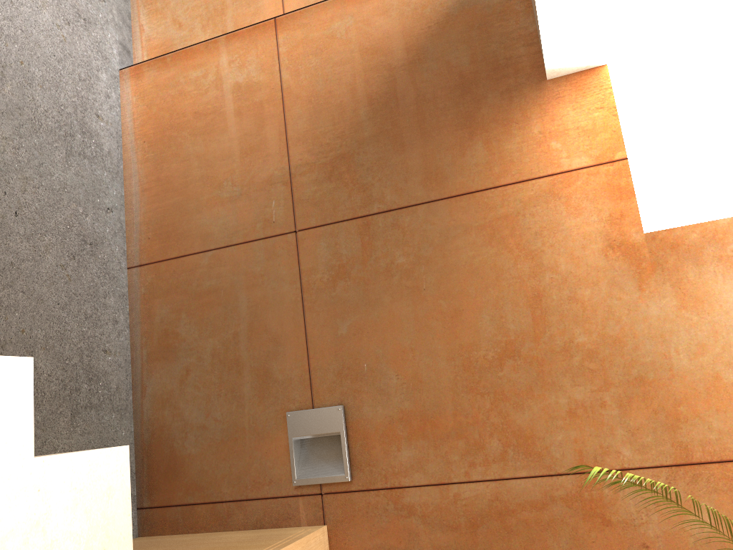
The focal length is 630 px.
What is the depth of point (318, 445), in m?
2.259
